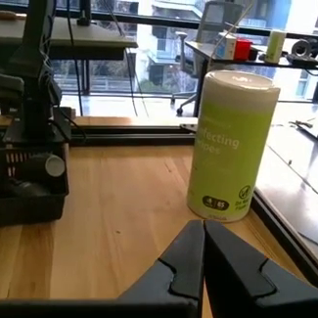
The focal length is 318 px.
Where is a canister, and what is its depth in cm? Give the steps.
Location: (232, 147)
Edge pixels: (195, 137), (262, 154)
Size in pixels = sqrt((262 - 195)^2 + (154 - 137)^2) = 69 px
Actual size ≈ 10.0 cm
Distance from the camera = focal length * actual size / size in pixels = 318 * 10.0 / 69 = 46.1 cm
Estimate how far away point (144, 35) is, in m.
3.37
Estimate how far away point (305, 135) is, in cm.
334.0
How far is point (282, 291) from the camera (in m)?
0.06
